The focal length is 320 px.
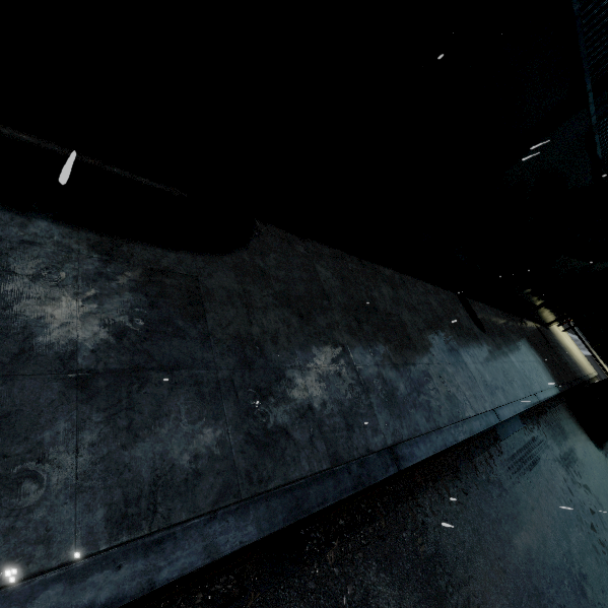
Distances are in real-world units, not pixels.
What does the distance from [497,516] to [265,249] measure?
6551 millimetres

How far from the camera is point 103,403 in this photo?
103 inches

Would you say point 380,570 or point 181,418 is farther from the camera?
point 380,570

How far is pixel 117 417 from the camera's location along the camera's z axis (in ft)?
8.62

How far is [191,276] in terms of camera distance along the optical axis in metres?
3.97

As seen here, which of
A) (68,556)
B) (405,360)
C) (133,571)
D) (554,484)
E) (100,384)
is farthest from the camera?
(554,484)

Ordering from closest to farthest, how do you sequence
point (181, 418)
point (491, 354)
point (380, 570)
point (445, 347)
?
point (181, 418) → point (380, 570) → point (445, 347) → point (491, 354)

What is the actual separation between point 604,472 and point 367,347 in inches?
585

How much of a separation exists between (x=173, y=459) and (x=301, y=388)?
181 centimetres

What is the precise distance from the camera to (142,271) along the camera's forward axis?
3.55 m

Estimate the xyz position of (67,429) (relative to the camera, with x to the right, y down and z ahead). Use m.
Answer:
(-1.72, 0.92, 2.38)

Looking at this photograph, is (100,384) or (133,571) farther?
(100,384)

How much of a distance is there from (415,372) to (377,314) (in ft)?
4.54

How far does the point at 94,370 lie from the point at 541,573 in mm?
8270

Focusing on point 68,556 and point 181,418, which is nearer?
point 68,556

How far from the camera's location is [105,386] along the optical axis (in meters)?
2.69

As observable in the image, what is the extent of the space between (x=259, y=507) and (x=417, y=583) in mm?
2663

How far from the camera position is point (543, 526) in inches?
281

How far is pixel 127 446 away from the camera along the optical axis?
2.57 meters

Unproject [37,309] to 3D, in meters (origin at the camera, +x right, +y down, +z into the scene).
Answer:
(-2.19, 0.04, 2.67)

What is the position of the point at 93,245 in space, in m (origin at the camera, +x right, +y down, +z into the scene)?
(-2.15, -0.61, 3.33)

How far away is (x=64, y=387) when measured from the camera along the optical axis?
250 centimetres

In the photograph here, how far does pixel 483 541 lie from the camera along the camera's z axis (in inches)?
212
